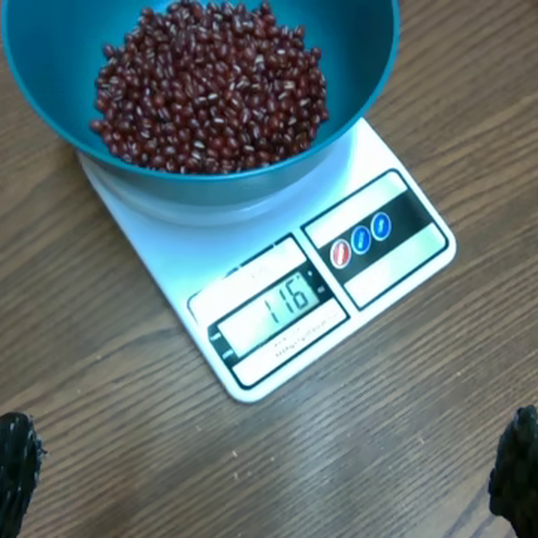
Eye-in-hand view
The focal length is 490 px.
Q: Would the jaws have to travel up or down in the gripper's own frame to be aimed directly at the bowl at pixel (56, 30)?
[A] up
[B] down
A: [A]
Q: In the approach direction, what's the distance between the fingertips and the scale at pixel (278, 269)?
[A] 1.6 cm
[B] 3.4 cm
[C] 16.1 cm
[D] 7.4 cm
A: [C]
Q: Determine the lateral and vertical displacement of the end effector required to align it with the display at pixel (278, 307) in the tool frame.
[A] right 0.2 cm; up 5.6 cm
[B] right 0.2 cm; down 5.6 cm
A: [B]
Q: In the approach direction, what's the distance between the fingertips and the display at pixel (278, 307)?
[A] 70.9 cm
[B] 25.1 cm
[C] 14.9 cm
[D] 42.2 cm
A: [C]
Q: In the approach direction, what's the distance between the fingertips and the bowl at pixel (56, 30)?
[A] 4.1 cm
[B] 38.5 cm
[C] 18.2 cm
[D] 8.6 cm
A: [C]
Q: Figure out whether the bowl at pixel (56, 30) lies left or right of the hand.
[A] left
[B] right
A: [A]
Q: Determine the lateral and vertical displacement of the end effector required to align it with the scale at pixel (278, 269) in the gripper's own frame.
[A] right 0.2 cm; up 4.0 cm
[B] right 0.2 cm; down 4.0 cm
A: [B]
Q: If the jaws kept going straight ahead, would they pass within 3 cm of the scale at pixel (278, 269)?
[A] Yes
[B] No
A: [B]
